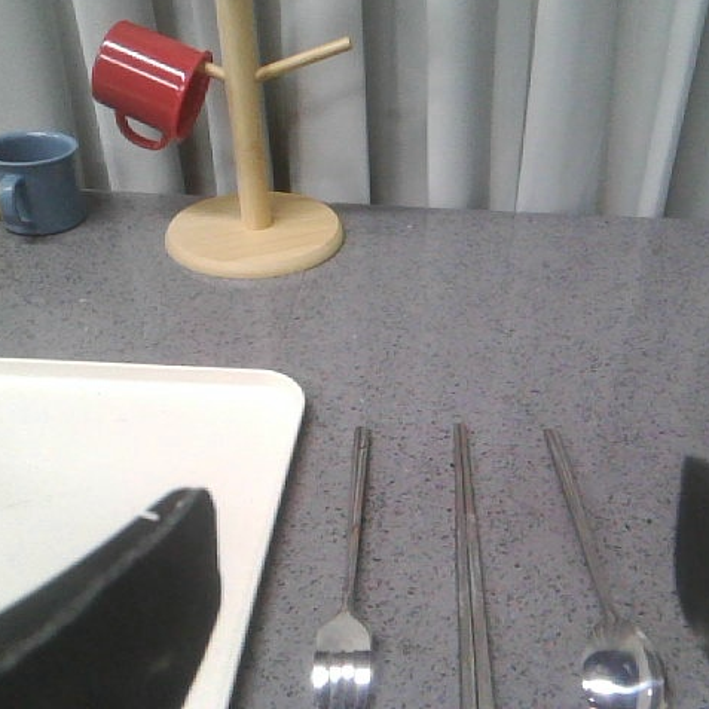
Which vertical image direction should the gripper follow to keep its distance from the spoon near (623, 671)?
Up
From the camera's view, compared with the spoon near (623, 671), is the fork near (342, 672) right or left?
Left
